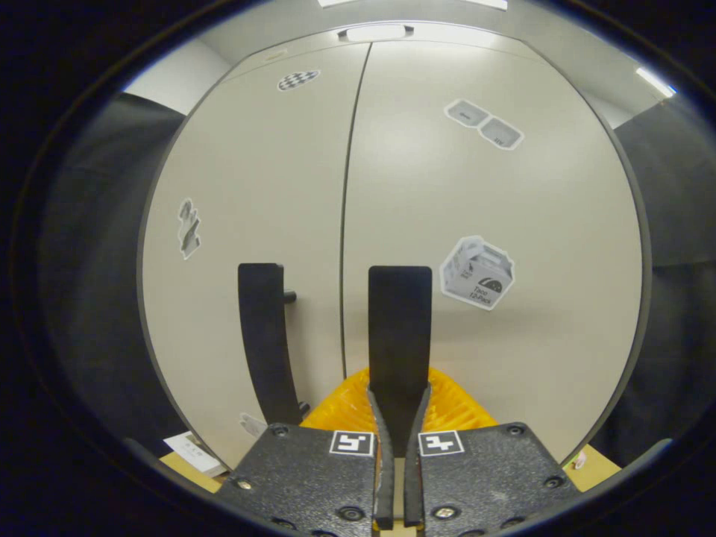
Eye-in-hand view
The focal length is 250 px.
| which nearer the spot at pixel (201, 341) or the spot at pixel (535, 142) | The spot at pixel (535, 142) |
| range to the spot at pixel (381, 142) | 15 centimeters |
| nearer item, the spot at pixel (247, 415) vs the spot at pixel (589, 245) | The spot at pixel (589, 245) |
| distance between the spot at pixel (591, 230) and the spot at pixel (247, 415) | 35 centimeters |
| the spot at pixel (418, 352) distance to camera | 10 centimeters |
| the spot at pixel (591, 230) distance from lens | 11 centimeters |
